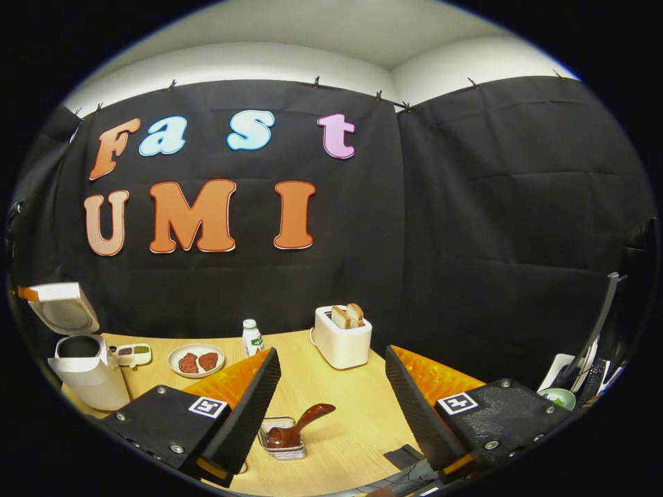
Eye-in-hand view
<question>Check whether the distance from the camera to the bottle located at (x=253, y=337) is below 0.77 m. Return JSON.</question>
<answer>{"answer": true}</answer>
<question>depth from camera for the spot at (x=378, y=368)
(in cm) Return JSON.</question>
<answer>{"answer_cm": 52.2}</answer>
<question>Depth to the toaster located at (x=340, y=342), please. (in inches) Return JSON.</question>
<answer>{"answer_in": 20.2}</answer>
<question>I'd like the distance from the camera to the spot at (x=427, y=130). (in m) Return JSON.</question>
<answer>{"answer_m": 0.904}</answer>
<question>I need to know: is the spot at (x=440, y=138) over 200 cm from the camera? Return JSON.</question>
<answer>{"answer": false}</answer>
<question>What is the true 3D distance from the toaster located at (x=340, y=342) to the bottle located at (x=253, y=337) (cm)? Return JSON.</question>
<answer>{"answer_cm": 22.6}</answer>
